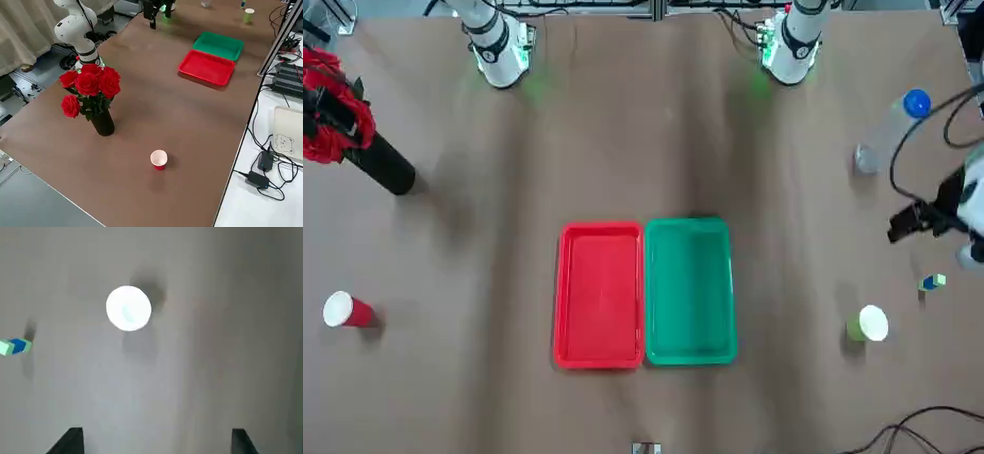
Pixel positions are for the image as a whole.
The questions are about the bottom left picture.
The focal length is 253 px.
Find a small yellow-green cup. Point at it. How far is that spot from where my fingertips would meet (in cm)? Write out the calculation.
Where the fingertips would meet: at (159, 432), depth ≈ 15.6 cm
Small yellow-green cup: at (128, 309), depth ≈ 42.3 cm
Ahead = object depth - fingertip depth = 42.3 - 15.6 = 26.7 cm
Right of the fingertips ≈ -6.6 cm
Down from the fingertips ≈ -12.0 cm
Straight-line distance = √(ahead² + right² + down²) = √(26.7² + (-6.6)² + (-12.0)²) = 30.0 cm
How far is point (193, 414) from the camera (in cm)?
53.2
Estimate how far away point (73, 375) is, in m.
0.527
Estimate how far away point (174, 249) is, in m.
0.492
